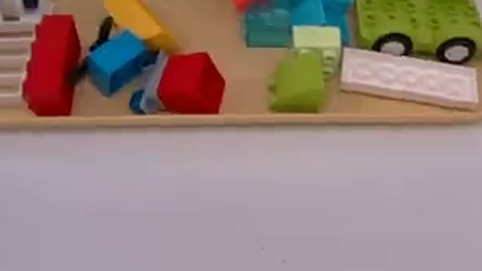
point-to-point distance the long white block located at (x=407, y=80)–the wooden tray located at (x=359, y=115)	45 millimeters.
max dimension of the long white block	96 millimeters.
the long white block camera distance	433 millimeters.
